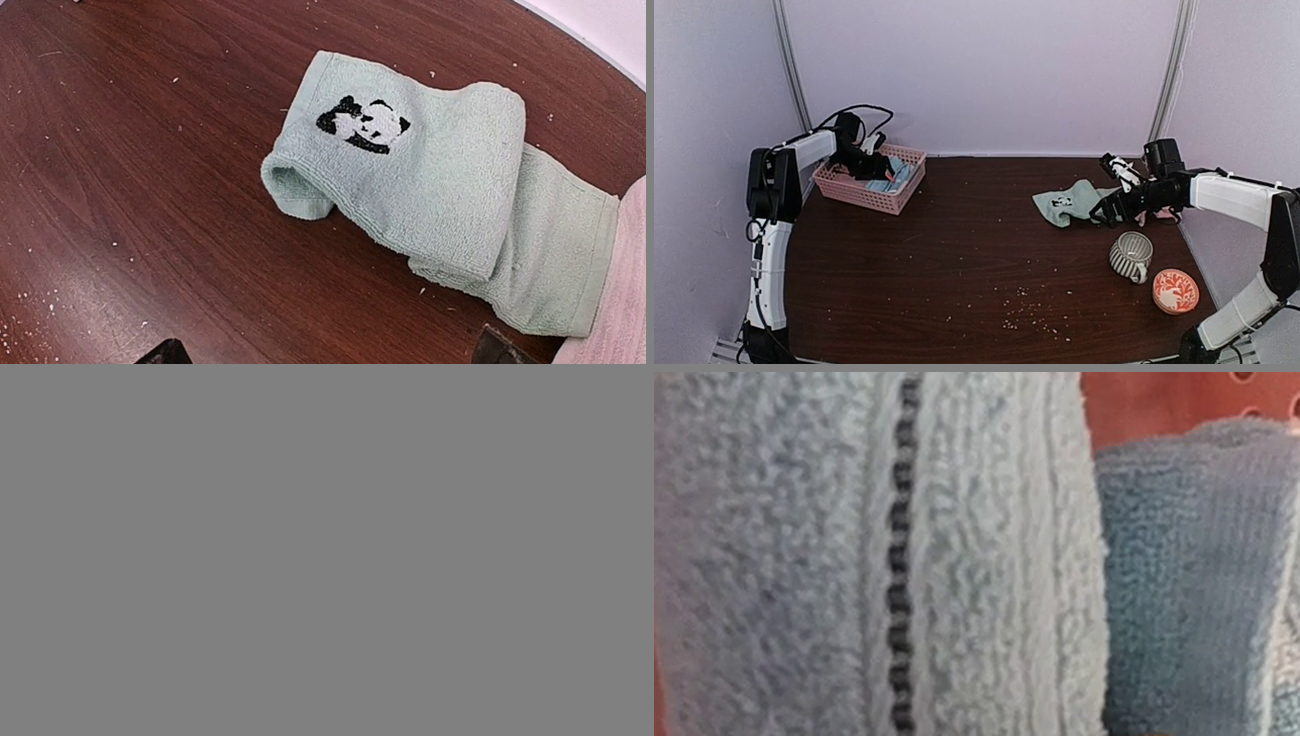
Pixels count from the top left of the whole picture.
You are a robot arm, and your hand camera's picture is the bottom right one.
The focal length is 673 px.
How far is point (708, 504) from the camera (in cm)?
6.2
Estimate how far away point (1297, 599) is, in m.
0.08
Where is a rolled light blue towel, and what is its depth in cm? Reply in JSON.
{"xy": [875, 585], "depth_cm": 6.2}
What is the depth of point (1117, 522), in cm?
8.8
